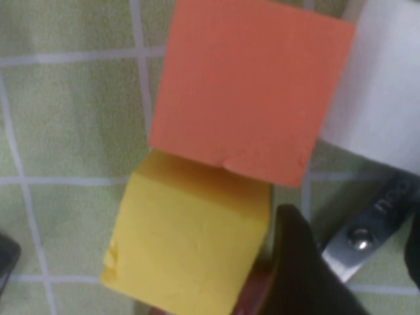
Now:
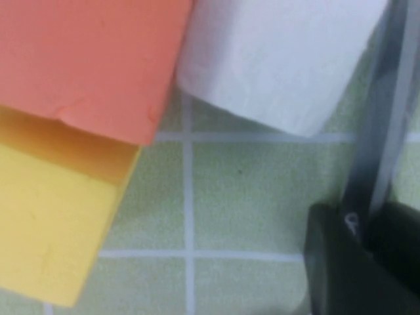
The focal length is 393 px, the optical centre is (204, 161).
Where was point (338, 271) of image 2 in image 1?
on the gripper
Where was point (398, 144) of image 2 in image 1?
out of view
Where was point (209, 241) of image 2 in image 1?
hidden
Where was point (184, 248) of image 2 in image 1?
hidden
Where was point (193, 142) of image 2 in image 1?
[311, 181]
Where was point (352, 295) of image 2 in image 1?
on the gripper
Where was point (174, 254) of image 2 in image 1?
hidden
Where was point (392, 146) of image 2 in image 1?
out of view
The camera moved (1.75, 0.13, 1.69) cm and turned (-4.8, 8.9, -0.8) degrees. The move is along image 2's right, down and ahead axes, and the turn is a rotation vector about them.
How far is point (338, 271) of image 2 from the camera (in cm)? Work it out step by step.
Same point in image 1: it moves with the camera, so can't triangulate
Depth by eye ≈ 8.3 cm
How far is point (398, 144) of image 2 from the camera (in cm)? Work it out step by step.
Same point in image 1: out of view, so can't triangulate
Depth by eye ≈ 11.1 cm
